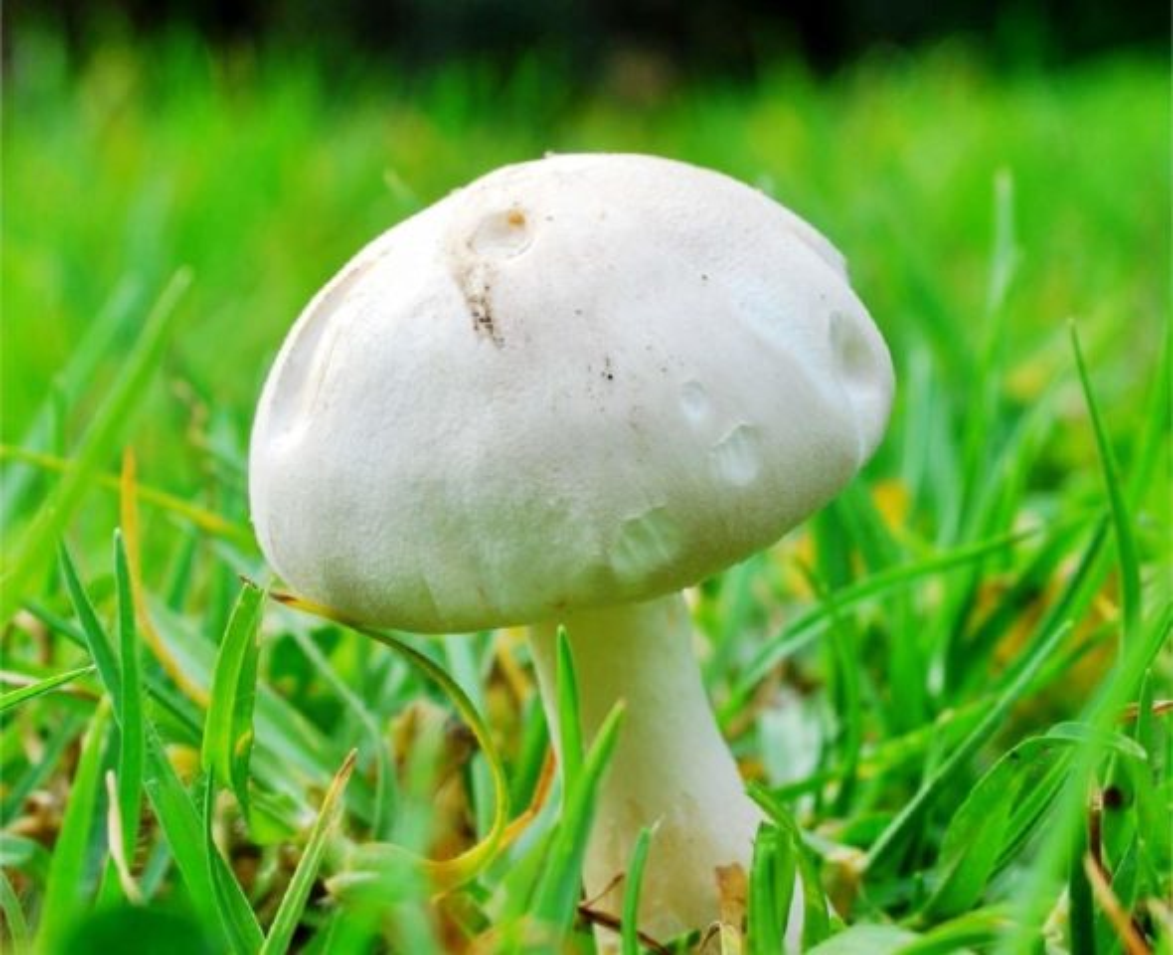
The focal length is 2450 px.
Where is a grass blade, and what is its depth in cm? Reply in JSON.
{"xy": [130, 707], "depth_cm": 24.0}
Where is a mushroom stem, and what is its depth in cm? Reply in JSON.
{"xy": [655, 761], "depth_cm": 26.1}
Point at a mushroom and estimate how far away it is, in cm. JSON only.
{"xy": [579, 454], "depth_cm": 22.4}
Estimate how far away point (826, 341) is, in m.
0.236
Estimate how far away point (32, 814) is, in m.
0.289
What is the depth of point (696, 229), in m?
0.239
